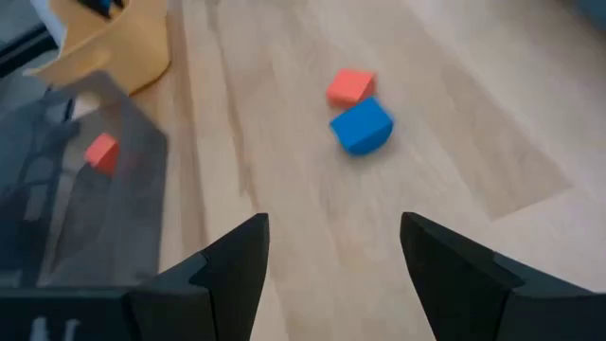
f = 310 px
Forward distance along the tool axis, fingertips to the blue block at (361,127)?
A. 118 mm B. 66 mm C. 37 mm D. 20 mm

A. 118 mm

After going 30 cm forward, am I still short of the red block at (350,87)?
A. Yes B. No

B. No

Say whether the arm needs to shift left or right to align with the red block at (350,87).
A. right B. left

A. right

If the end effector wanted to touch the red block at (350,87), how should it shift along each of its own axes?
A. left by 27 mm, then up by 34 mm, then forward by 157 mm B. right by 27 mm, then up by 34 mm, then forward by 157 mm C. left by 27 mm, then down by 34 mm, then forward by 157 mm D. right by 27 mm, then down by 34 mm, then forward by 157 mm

B. right by 27 mm, then up by 34 mm, then forward by 157 mm

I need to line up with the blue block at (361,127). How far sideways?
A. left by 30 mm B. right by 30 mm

B. right by 30 mm

